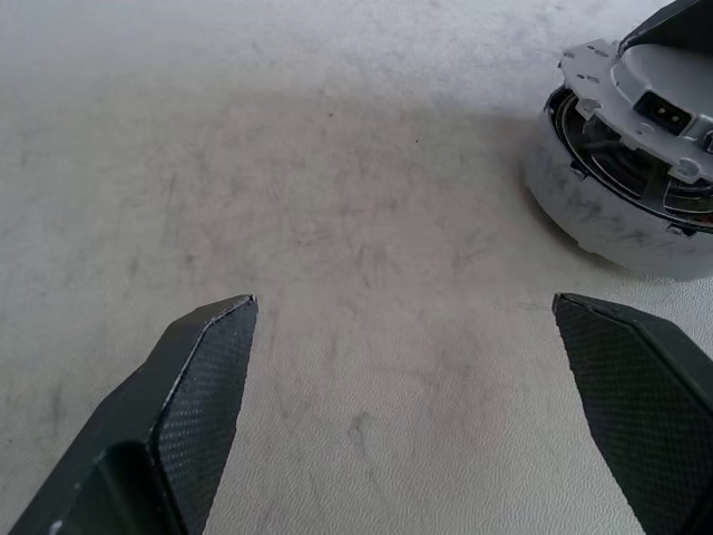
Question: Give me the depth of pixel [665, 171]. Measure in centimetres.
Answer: roughly 13.1cm

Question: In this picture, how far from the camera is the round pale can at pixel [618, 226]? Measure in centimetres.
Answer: roughly 13.7cm

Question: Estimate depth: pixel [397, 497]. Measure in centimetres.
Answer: roughly 9.9cm

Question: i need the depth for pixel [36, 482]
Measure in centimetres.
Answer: roughly 9.1cm

